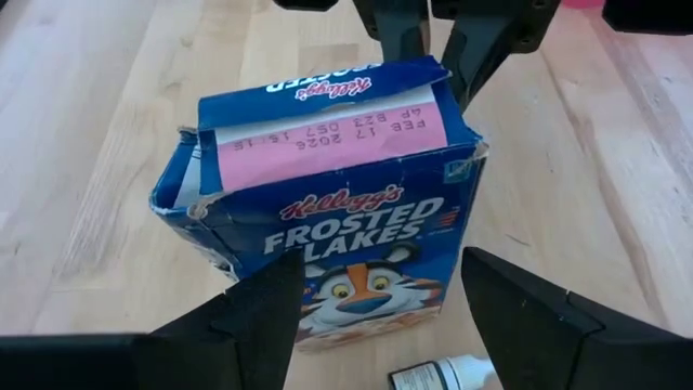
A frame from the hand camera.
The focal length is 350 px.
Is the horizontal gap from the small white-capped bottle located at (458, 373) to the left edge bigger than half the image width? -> Yes
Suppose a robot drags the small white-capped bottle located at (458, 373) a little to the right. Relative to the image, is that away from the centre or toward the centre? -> Away from the centre
